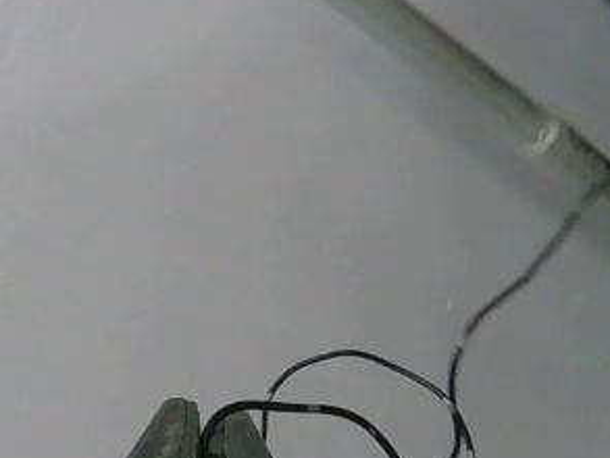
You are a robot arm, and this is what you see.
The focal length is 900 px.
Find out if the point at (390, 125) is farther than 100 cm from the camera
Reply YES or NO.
NO
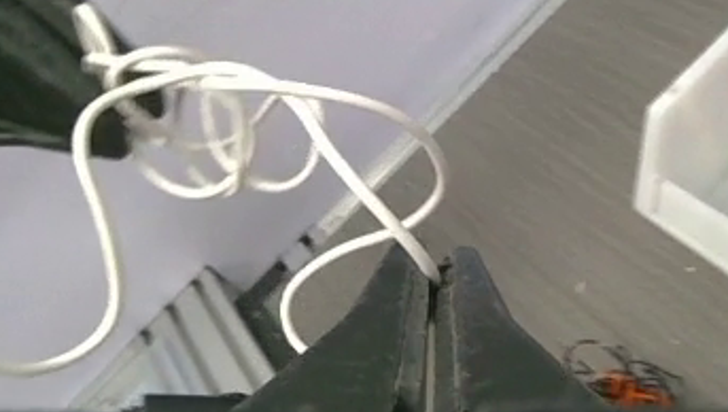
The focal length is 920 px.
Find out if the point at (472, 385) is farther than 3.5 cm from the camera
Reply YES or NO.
YES
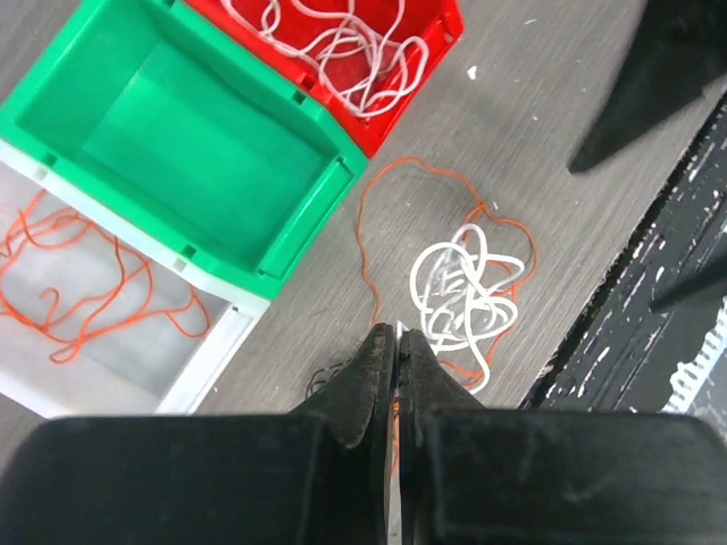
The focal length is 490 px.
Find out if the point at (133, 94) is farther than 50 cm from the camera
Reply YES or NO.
NO
